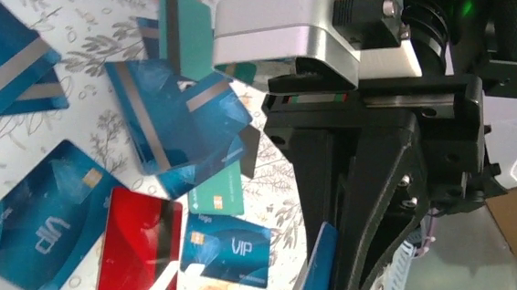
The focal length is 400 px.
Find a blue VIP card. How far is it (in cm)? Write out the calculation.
Location: (29, 241)
Opposite edges: (0, 276), (89, 158)
Apparent size = sqrt((89 - 0)^2 + (276 - 158)^2) = 148 px
Real size: about 8.4 cm
Distance from the camera = focal length * real size / apparent size = 400 * 8.4 / 148 = 22.7 cm
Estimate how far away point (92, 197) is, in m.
0.249
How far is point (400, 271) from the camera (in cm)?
51.0
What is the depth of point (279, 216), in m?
0.375
